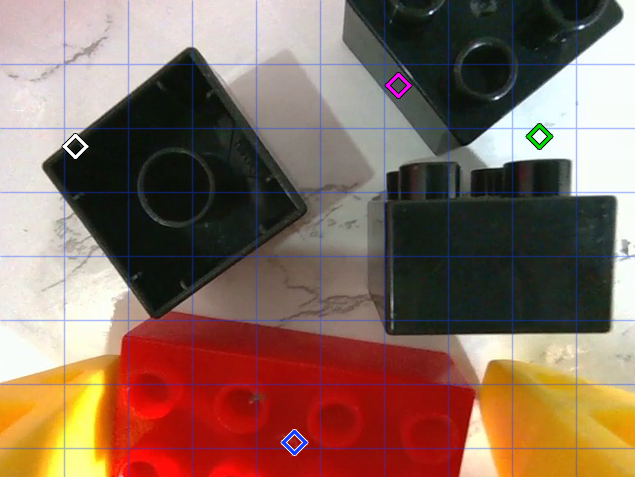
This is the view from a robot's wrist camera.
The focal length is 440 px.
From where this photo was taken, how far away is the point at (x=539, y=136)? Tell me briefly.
8.9 cm or so.

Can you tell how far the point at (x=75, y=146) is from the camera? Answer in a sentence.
Its depth is about 6.8 cm.

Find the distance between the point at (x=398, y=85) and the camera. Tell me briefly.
Roughly 7.7 cm from the viewpoint.

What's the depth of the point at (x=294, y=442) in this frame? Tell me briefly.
7.6 cm or so.

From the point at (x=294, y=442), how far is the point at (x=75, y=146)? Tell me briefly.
Looks like 6.2 cm.

